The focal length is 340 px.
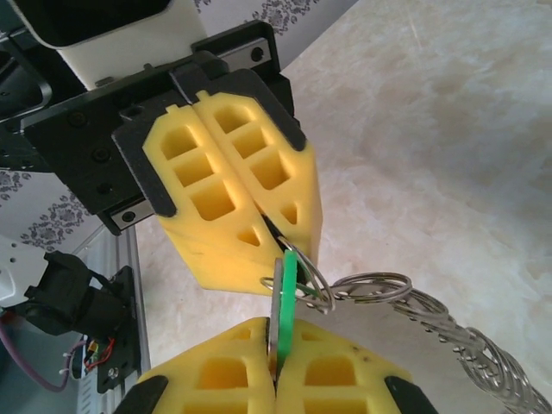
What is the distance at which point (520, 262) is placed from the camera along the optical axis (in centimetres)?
25.8

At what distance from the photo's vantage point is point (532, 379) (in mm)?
218

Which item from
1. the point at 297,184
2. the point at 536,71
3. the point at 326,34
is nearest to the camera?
the point at 297,184

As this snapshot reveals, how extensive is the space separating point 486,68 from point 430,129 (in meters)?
0.10

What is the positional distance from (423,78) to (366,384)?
0.46m

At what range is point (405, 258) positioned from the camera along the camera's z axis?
1.025ft

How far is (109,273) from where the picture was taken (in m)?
0.61

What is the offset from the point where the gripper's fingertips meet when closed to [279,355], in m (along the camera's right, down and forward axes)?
(0.000, -0.005, -0.023)

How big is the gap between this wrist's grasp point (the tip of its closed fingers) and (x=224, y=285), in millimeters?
23

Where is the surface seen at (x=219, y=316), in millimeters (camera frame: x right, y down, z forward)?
(-67, 125, 402)

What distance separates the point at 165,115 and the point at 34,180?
69.7 centimetres

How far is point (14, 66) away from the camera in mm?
201

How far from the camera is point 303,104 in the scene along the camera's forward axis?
561mm

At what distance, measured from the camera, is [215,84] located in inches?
4.45

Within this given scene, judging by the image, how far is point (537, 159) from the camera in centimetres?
29.4

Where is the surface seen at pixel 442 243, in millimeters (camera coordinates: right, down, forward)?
(148, 29, 300)

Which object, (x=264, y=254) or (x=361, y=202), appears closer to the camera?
(x=264, y=254)

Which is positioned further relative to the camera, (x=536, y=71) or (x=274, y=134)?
(x=536, y=71)

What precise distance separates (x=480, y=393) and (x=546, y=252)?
0.381ft

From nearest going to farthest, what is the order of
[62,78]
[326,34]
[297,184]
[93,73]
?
[297,184] < [93,73] < [62,78] < [326,34]

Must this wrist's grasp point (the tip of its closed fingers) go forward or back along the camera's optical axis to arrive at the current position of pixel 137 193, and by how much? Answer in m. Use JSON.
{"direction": "forward", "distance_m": 0.052}

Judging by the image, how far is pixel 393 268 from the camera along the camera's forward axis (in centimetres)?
31.4

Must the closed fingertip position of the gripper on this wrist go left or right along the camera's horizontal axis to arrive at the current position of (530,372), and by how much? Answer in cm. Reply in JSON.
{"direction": "right", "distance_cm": 16.6}

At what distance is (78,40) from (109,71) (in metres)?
0.02

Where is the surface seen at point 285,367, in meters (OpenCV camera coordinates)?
(0.002, 0.031, 0.067)

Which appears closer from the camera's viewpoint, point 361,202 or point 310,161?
point 310,161

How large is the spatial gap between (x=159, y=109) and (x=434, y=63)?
43.7 cm
